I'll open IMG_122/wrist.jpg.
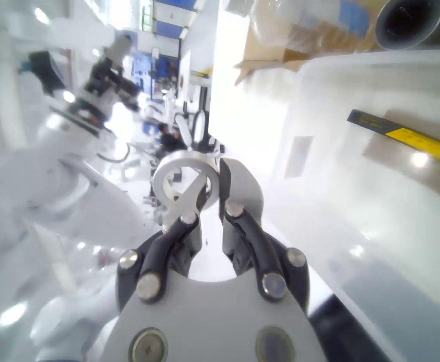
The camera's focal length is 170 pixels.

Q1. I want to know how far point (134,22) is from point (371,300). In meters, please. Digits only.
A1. 6.00

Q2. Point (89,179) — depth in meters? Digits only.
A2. 0.26

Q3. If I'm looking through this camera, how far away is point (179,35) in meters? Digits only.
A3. 4.52

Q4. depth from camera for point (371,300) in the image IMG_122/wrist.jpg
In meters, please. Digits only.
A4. 0.19

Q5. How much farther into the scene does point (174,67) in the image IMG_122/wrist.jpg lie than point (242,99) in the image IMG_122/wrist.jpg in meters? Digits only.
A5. 4.35

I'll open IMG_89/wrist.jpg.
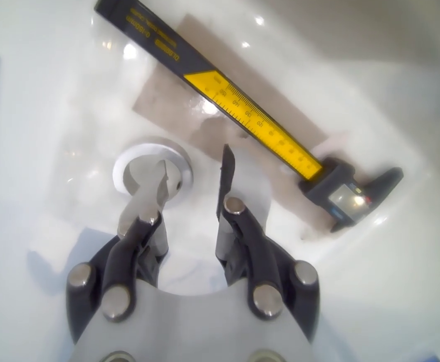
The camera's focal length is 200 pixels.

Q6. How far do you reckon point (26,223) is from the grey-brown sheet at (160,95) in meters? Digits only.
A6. 0.15

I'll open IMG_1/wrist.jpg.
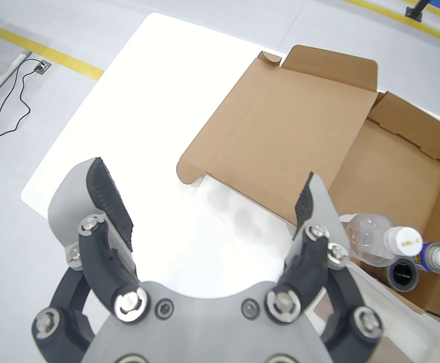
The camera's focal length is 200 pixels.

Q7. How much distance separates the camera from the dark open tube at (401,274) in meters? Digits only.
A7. 0.31

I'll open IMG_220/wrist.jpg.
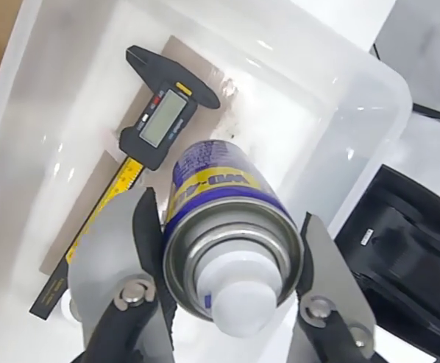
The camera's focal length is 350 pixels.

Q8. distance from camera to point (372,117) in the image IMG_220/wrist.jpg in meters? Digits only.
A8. 0.22

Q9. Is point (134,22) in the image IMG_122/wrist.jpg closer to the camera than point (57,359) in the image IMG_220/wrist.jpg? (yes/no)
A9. no

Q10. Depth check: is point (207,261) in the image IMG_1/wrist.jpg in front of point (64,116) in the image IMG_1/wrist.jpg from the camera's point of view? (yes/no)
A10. yes

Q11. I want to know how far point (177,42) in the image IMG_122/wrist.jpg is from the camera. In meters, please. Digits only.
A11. 4.70

